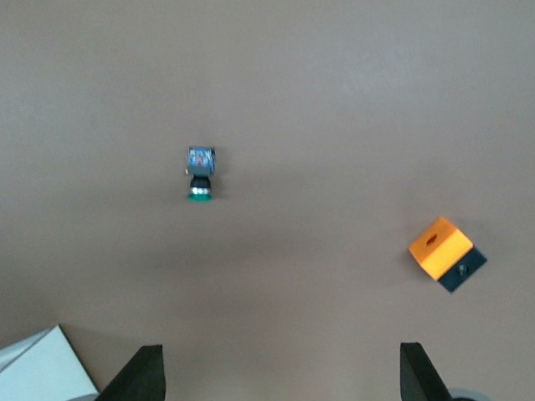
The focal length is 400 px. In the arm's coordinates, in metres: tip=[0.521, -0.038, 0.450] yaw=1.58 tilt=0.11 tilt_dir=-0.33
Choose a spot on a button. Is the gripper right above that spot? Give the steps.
Button: at (201, 174)
Where the gripper would land: (309, 177)
Error right in the picture ≈ -0.155 m
Error up in the picture ≈ 0.010 m
Picture right, in the arm's axes = (cos(yaw), sin(yaw)) = (cos(1.58), sin(1.58)) = (-0.009, 1.000)
Picture up, in the arm's axes = (-sin(yaw), cos(yaw)) = (-1.000, -0.009)
Move = error right × picture right + error up × picture up = -0.155 × (-0.009, 1.000) + 0.010 × (-1.000, -0.009) = (-0.009, -0.155) m
Target = tip + move = (0.521, -0.038) + (-0.009, -0.155) = (0.512, -0.193) m
Distance to move = √((-0.009)² + (-0.155)²) = 0.155 m
Lined up (within 0.02 m)? 0.155 ≥ 0.02, so no
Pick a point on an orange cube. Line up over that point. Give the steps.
Orange cube: at (446, 255)
Where the gripper would land: (309, 177)
Error right in the picture ≈ 0.188 m
Error up in the picture ≈ -0.098 m
Picture right, in the arm's axes = (cos(yaw), sin(yaw)) = (cos(1.58), sin(1.58)) = (-0.009, 1.000)
Picture up, in the arm's axes = (-sin(yaw), cos(yaw)) = (-1.000, -0.009)
Move = error right × picture right + error up × picture up = 0.188 × (-0.009, 1.000) + (-0.098) × (-1.000, -0.009) = (0.096, 0.189) m
Target = tip + move = (0.521, -0.038) + (0.096, 0.189) = (0.617, 0.151) m
Distance to move = √(0.096² + 0.189²) = 0.212 m
Lined up before the move (within 0.02 m)? 0.212 ≥ 0.02, so no
